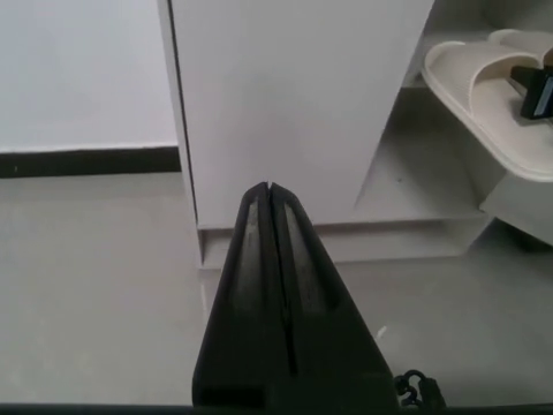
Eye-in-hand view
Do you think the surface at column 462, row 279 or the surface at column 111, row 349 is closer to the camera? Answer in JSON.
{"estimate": "surface at column 111, row 349"}

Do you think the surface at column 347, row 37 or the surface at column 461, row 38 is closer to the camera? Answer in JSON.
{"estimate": "surface at column 347, row 37"}

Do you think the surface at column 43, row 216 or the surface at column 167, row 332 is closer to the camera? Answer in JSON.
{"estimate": "surface at column 167, row 332"}

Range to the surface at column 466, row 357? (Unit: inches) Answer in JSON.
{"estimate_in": 27.6}

